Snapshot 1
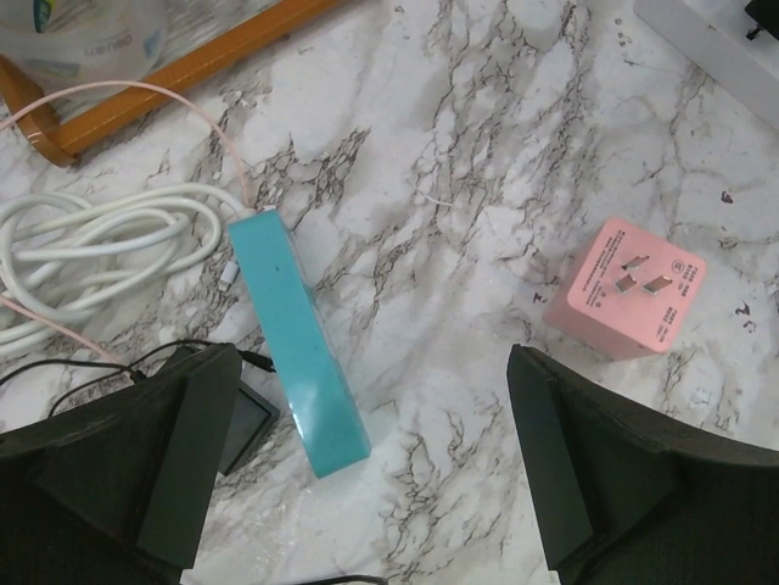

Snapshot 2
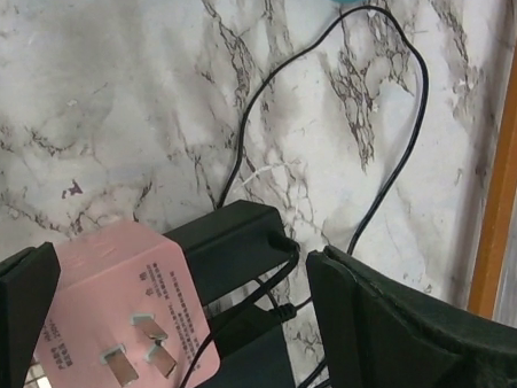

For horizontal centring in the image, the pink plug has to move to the right.
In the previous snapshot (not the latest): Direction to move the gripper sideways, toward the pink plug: right.
